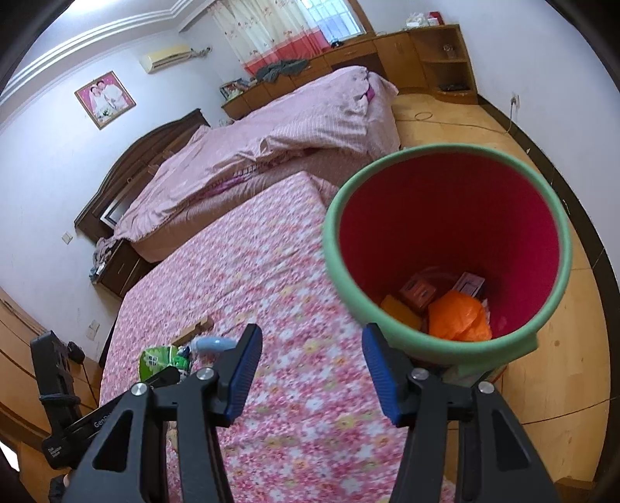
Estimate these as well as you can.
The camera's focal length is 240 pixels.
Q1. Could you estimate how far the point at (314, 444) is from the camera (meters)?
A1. From the lens, the point at (314, 444) is about 0.134 m away.

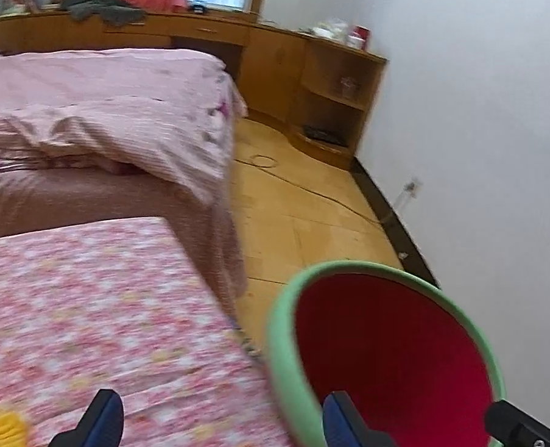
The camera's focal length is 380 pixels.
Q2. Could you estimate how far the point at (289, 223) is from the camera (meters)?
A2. From the lens, the point at (289, 223) is about 1.652 m away.

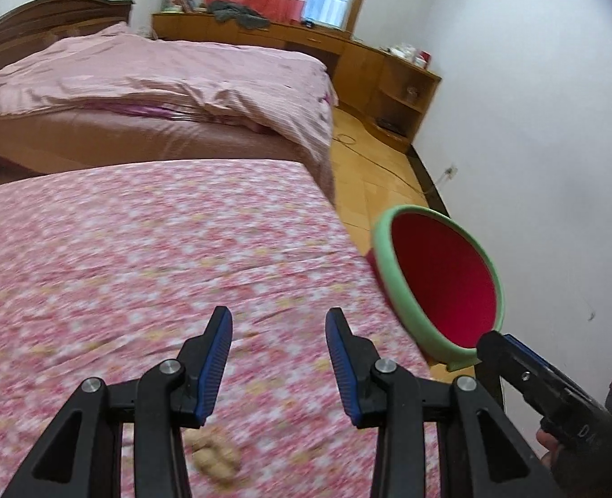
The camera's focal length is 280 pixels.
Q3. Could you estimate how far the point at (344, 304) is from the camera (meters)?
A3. From the lens, the point at (344, 304) is about 0.277 m away.

